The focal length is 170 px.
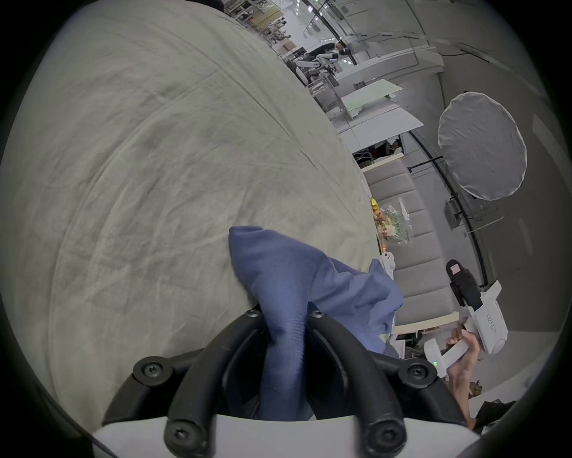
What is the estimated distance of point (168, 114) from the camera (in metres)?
0.080

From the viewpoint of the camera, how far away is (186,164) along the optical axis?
8.7 centimetres

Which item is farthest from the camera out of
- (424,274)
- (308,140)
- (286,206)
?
(424,274)

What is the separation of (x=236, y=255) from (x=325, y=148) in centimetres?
41.9

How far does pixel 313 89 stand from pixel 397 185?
12.037 ft

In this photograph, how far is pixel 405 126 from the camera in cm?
201.1

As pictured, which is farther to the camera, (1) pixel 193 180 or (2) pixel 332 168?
(2) pixel 332 168

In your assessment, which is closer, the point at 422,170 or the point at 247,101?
the point at 247,101

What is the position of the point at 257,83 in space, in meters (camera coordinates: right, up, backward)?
(-0.048, 0.246, -0.214)

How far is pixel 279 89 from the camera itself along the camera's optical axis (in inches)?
11.60

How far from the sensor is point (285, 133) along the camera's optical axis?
0.224m

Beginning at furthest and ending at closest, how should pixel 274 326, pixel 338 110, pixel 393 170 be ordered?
pixel 338 110 > pixel 393 170 > pixel 274 326

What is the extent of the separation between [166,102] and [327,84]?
4303 mm

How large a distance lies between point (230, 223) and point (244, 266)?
29mm

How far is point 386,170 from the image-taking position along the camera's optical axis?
3.568ft

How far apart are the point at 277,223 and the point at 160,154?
4.13 inches

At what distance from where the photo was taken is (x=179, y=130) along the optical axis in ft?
0.282

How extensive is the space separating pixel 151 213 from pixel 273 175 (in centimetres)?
12.0

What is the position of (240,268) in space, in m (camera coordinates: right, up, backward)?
(-0.028, -0.024, -0.099)

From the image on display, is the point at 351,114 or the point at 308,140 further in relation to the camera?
the point at 351,114

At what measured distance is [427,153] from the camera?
532.3cm

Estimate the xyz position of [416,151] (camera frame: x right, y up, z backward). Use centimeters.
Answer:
(626.6, 378.0, -603.5)

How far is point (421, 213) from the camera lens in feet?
2.727
